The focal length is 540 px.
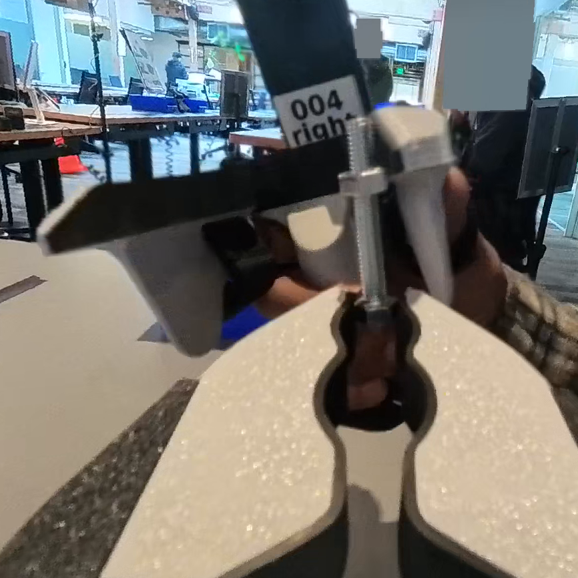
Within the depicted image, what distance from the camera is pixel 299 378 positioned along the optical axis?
9.5cm

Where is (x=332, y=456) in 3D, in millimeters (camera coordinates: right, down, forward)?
(7, 25, 78)

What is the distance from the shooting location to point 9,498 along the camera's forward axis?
320mm

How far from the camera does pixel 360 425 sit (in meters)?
0.231

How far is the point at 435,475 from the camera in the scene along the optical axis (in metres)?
0.073

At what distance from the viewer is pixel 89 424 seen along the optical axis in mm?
394

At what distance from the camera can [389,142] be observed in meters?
0.125

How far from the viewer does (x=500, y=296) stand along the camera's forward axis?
0.244 meters

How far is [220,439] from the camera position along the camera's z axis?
8.3cm

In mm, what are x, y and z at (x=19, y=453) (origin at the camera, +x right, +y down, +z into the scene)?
(-162, 106, 361)

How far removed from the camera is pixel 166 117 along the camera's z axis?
391.8cm
